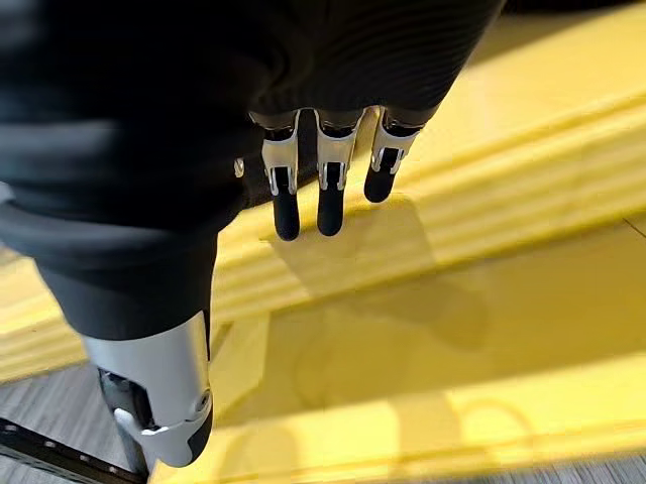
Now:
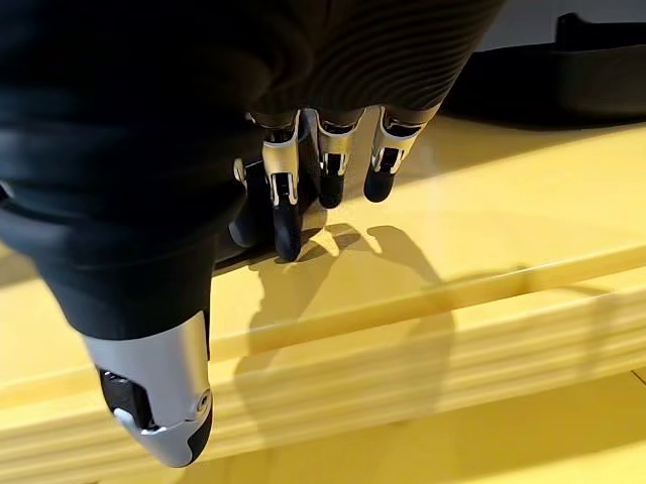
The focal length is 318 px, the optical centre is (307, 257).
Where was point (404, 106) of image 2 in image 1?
on the gripper
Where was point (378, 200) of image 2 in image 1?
on the gripper
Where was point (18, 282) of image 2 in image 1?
hidden
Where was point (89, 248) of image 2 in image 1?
on the gripper
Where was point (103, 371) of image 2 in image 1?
on the gripper
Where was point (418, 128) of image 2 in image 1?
on the gripper
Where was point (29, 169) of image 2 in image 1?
on the gripper
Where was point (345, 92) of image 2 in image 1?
on the gripper
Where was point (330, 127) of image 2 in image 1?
on the gripper
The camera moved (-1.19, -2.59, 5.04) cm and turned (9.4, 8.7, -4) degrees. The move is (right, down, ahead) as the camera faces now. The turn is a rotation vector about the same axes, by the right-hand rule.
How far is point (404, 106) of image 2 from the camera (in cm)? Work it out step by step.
Match in image 1: it moves with the camera, so can't triangulate
Depth by eye ≈ 8.8 cm
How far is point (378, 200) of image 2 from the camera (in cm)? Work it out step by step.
Match in image 1: it moves with the camera, so can't triangulate
Depth by eye ≈ 16.4 cm
